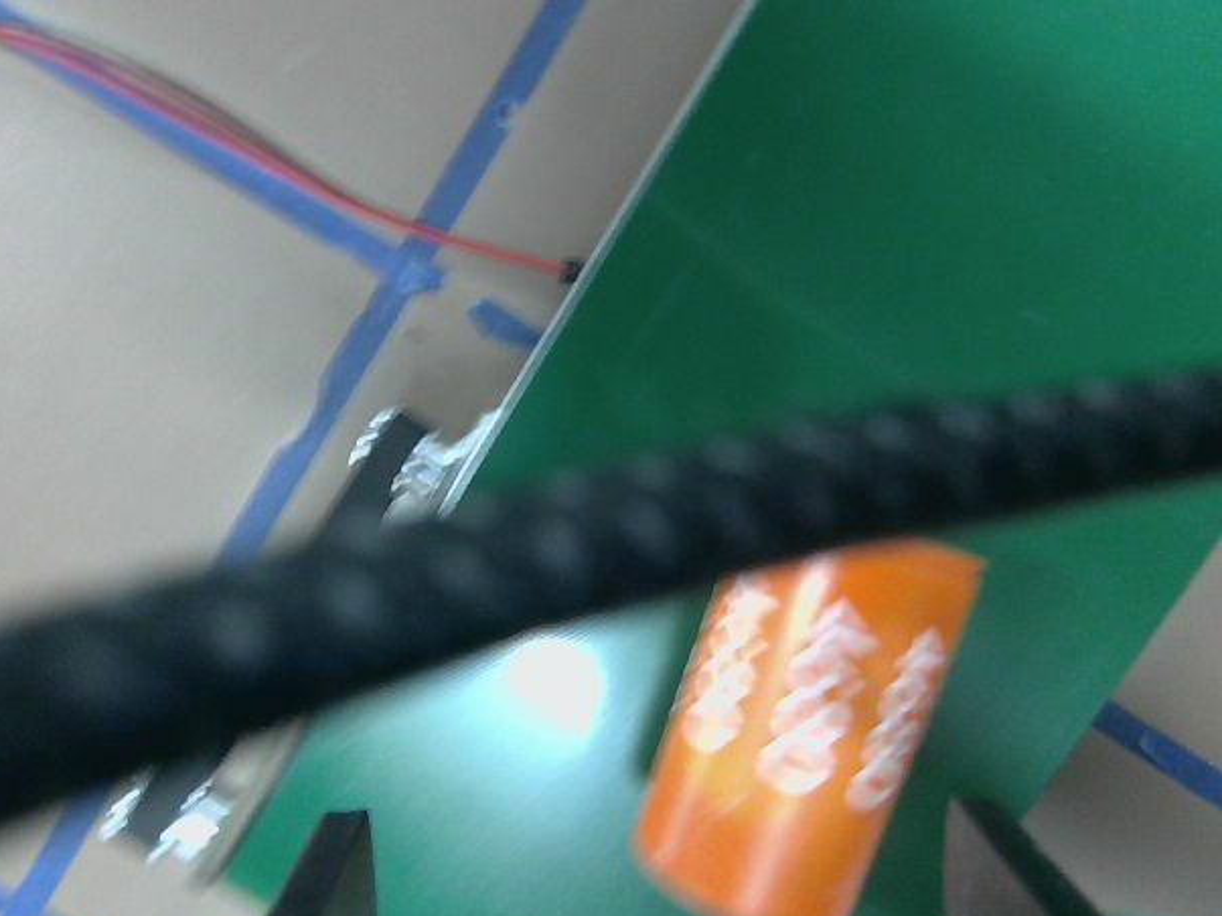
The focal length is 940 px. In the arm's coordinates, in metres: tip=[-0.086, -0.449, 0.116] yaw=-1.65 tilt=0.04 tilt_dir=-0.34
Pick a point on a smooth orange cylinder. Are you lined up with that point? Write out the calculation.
Smooth orange cylinder: pixel (823, 653)
Spot straight below the gripper: (634, 729)
Error right in the picture ~ 0.035 m
Error up in the picture ~ 0.024 m
Picture right, in the arm's axes = (cos(yaw), sin(yaw)) = (cos(-1.65), sin(-1.65)) = (-0.079, -0.997)
Picture up, in the arm's axes = (-sin(yaw), cos(yaw)) = (0.997, -0.079)
Move = error right * picture right + error up * picture up = 0.035 * (-0.079, -0.997) + 0.024 * (0.997, -0.079) = (0.021, -0.037) m
Goal = tip + move = (-0.086, -0.449) + (0.021, -0.037) = (-0.065, -0.486) m
Length of the move = sqrt(0.021**2 + (-0.037)**2) = 0.043 m
Lined up (within 0.02 m)? 0.043 >= 0.02, so no
